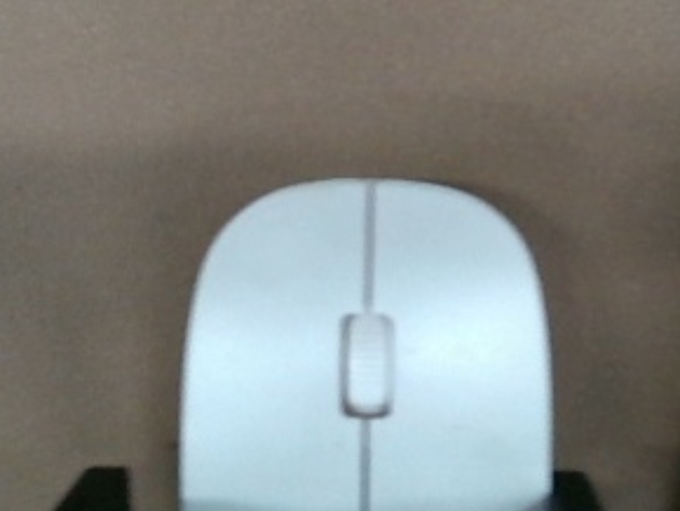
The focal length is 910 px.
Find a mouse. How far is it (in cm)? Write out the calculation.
Pixel: (366, 373)
Endpoints: (179, 464), (549, 464)
Apparent size = 549 - 179 = 370 px
True size ≈ 5.5 cm
Depth = focal length · true size / apparent size = 910 · 5.5 / 370 = 13.5 cm
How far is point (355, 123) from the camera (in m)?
0.151
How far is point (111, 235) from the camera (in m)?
0.154
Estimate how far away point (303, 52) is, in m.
0.149
